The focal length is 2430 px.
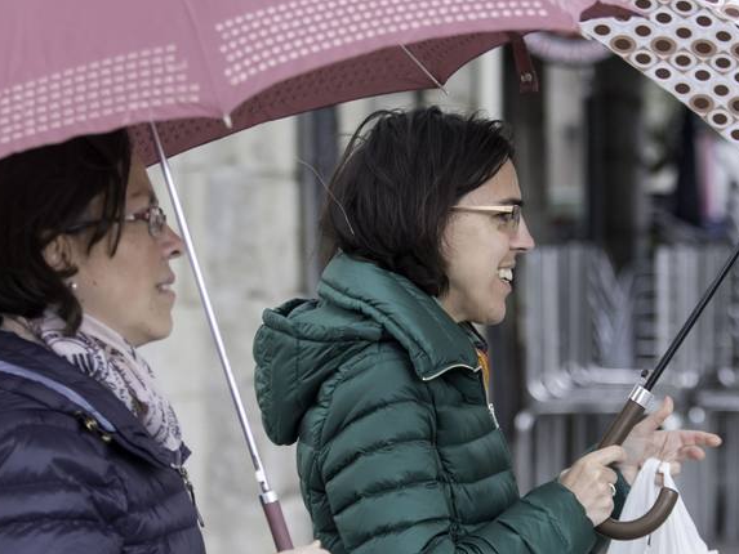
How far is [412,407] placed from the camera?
293cm

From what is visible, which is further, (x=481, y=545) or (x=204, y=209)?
(x=204, y=209)

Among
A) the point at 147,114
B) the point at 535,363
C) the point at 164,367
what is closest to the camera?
the point at 147,114

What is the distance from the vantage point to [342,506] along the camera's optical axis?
2.94 m

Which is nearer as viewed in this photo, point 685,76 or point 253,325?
point 685,76

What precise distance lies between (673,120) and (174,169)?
11.5 meters

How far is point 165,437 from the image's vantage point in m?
2.57

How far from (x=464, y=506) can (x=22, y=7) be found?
3.08 feet

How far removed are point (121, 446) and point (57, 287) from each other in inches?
7.1

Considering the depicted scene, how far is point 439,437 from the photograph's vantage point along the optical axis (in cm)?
299

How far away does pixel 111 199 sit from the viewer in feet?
8.28

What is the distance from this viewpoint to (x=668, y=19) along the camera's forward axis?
3.75m

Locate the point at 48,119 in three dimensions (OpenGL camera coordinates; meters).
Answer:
(-0.30, 0.15, -2.27)

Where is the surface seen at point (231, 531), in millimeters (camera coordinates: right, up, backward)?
(-486, -897, -8554)

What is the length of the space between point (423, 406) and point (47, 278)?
0.64 meters

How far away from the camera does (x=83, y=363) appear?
8.14 ft

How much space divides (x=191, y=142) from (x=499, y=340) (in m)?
9.87

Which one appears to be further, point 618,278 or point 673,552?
point 618,278

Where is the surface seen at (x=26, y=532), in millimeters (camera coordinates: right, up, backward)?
(-329, -246, -2334)

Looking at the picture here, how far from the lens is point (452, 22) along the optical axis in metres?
2.40

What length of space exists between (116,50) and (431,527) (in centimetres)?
84

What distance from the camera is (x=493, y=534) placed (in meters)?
2.96

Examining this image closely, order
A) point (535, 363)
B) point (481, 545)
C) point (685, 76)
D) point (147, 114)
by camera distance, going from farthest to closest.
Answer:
point (535, 363) > point (685, 76) > point (481, 545) > point (147, 114)
